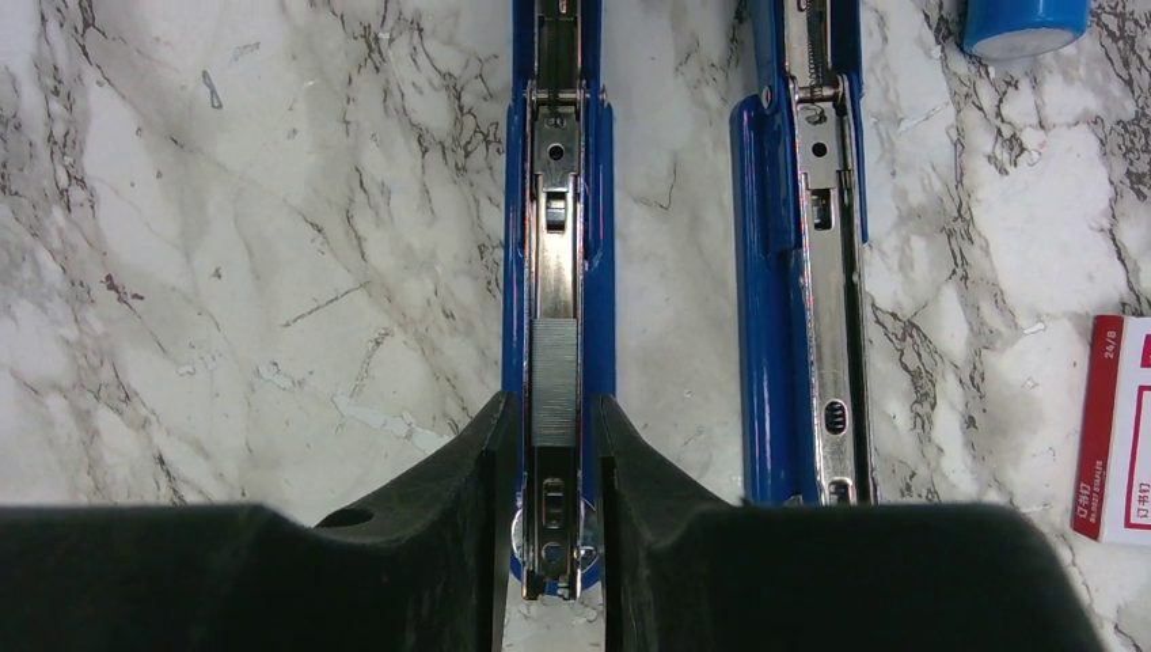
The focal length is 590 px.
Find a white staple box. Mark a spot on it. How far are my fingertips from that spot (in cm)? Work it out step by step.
Where the fingertips would meet: at (558, 404), depth: about 14.9 cm
White staple box: at (1117, 428), depth: about 17.2 cm
Forward = object depth - fingertip depth = 17.2 - 14.9 = 2.3 cm
Right of the fingertips: about 16.4 cm
Down from the fingertips: about 1.0 cm
Straight-line distance = sqrt(forward^2 + right^2 + down^2) = sqrt(2.3^2 + 16.4^2 + 1.0^2) = 16.6 cm
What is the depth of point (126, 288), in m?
0.189
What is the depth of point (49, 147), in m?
0.187
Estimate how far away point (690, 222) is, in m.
0.182
